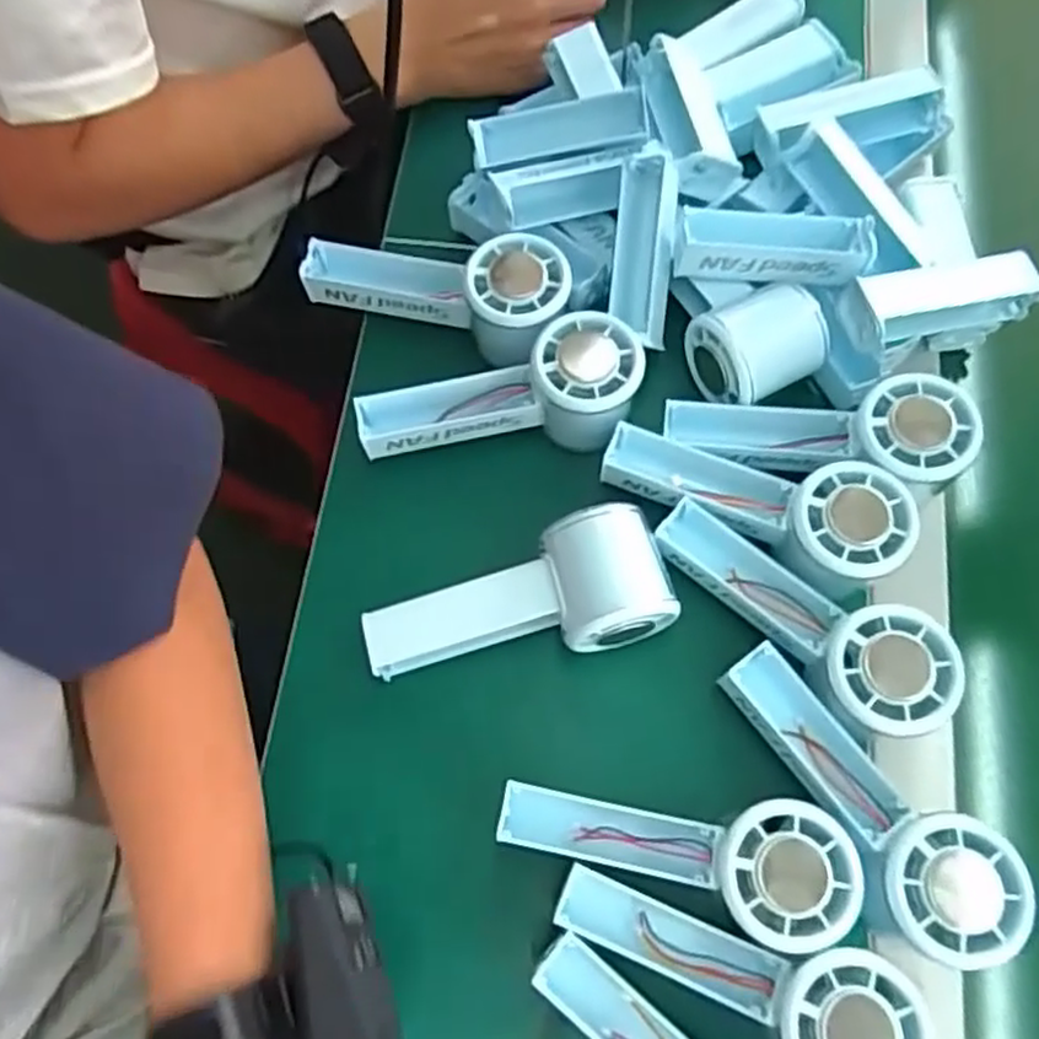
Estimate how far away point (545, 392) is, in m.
0.43
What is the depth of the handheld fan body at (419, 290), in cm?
47.0
